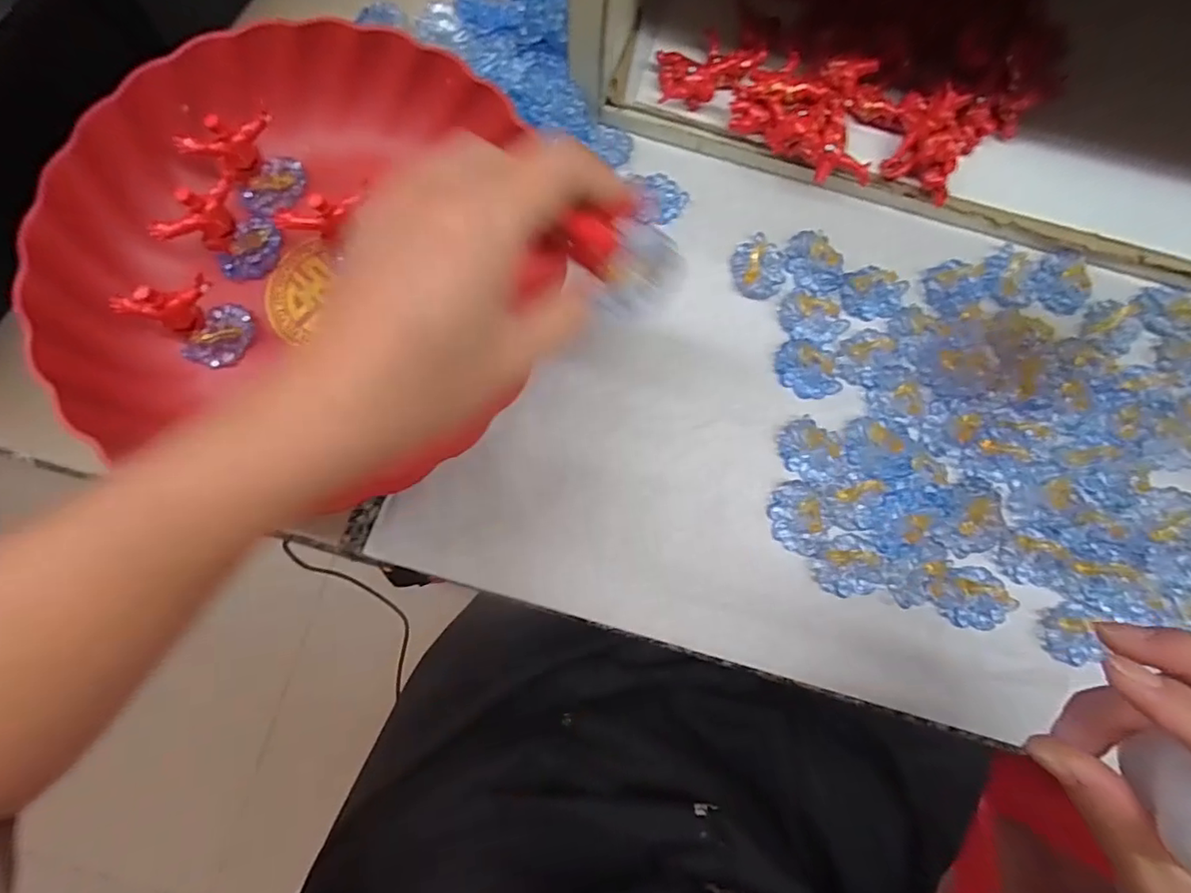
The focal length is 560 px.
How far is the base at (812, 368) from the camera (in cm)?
31.3
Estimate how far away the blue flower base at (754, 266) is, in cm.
32.1
